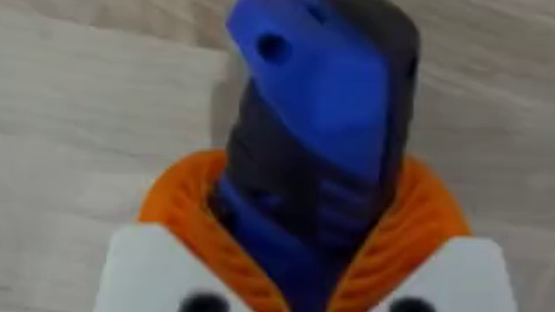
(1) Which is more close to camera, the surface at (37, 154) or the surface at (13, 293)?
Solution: The surface at (37, 154), I think.
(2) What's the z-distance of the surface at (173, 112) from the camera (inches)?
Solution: 8.9 inches.
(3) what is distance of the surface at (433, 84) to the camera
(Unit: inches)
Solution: I'd say 8.4 inches.
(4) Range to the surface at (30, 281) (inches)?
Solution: Close to 10.7 inches.
